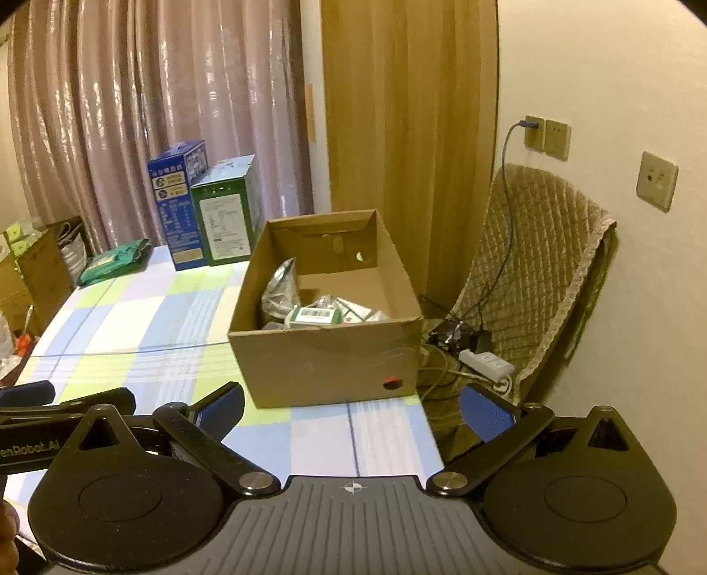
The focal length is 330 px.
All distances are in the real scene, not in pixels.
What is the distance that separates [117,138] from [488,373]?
1916 mm

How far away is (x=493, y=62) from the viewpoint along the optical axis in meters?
0.685

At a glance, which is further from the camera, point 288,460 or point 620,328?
point 620,328

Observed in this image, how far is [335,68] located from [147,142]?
1.166 metres

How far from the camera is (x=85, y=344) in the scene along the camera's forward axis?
20.31 inches

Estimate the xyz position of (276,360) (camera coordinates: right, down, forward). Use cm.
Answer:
(-8.4, 6.0, 35.8)

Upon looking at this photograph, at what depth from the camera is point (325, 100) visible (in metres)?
0.710

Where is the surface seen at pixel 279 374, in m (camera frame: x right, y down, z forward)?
(-0.084, 0.080, 0.373)

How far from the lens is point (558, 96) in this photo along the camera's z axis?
53.4 centimetres

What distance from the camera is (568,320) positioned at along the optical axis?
63.2 cm

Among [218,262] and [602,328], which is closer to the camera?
[602,328]

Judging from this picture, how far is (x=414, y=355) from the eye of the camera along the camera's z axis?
369 mm

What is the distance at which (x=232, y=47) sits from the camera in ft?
3.708

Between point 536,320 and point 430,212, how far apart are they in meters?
0.451

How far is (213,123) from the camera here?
4.383 ft

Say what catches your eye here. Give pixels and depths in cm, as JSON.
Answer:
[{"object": "white power strip", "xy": [486, 365], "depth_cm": 81.1}, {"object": "quilted chair", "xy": [539, 266], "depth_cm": 67.5}]

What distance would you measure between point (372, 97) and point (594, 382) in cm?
87.9
